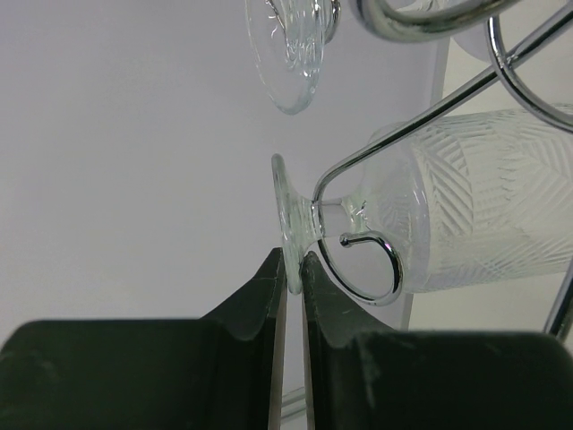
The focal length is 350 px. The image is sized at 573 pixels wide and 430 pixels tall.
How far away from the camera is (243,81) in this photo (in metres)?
0.407

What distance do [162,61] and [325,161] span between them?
0.237 m

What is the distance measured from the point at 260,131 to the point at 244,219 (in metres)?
0.119

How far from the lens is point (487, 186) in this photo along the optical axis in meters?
0.112

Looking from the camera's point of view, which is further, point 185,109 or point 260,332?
point 185,109

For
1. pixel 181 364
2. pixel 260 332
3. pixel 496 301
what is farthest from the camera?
pixel 496 301

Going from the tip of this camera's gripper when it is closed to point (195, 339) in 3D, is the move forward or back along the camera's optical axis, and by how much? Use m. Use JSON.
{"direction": "back", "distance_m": 0.113}

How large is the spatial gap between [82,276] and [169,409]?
18.11 inches

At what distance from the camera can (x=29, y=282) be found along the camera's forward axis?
0.397 meters

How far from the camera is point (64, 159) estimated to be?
1.200ft

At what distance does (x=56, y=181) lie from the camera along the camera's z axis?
1.214 feet

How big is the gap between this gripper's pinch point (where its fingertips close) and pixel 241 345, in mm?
105

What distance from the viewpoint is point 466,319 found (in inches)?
20.57

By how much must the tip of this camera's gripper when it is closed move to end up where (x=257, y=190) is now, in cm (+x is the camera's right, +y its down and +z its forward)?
(-4.6, -5.3, 31.7)

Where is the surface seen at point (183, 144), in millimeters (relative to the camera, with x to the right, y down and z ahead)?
(-126, -83, 408)

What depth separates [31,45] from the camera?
1.055 feet

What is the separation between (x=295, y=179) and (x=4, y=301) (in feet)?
1.224

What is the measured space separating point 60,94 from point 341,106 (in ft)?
1.057

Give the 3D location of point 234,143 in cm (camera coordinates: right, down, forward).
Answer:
(-7.0, -8.8, 43.1)

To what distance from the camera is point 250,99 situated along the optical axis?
418mm

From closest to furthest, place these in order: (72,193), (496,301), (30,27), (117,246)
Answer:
1. (30,27)
2. (72,193)
3. (117,246)
4. (496,301)

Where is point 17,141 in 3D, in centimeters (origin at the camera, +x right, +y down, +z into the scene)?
(-27.2, -7.3, 34.4)

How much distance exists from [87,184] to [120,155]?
0.157 ft

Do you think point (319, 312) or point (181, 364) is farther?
point (319, 312)

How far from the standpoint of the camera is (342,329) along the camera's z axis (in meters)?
0.071

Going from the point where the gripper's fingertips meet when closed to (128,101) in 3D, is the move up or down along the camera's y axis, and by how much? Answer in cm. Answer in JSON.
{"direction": "up", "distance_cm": 14.0}

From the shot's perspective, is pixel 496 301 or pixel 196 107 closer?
pixel 196 107
